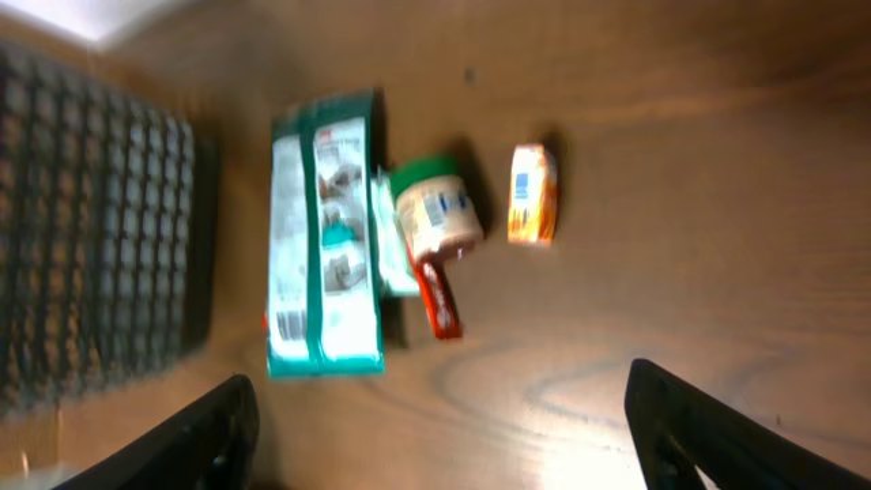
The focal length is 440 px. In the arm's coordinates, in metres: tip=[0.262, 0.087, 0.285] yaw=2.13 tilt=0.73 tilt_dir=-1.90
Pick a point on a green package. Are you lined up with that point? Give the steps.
Green package: pixel (324, 281)
Spot straight below the gripper: (615, 325)
Error right in the image ≈ -0.266 m
Error up in the image ≈ 0.035 m
Image right, in the arm's axes = (cos(yaw), sin(yaw)) = (cos(2.13), sin(2.13)) = (-0.531, 0.848)
Image up, in the arm's axes = (-sin(yaw), cos(yaw)) = (-0.848, -0.531)
Move = error right * image right + error up * image up = -0.266 * (-0.531, 0.848) + 0.035 * (-0.848, -0.531) = (0.112, -0.244) m
Goal = tip + move = (0.262, 0.087) + (0.112, -0.244) = (0.374, -0.157) m
Length of the move = sqrt(0.112^2 + (-0.244)^2) = 0.268 m
Lined up (within 0.02 m)? 0.268 >= 0.02, so no
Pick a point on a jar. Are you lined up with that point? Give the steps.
Jar: pixel (442, 232)
Spot straight below the gripper: (615, 325)
Error right in the image ≈ -0.122 m
Error up in the image ≈ 0.074 m
Image right, in the arm's axes = (cos(yaw), sin(yaw)) = (cos(2.13), sin(2.13)) = (-0.531, 0.848)
Image up, in the arm's axes = (-sin(yaw), cos(yaw)) = (-0.848, -0.531)
Move = error right * image right + error up * image up = -0.122 * (-0.531, 0.848) + 0.074 * (-0.848, -0.531) = (0.002, -0.143) m
Goal = tip + move = (0.262, 0.087) + (0.002, -0.143) = (0.264, -0.056) m
Length of the move = sqrt(0.002^2 + (-0.143)^2) = 0.143 m
Lined up (within 0.02 m)? 0.143 >= 0.02, so no
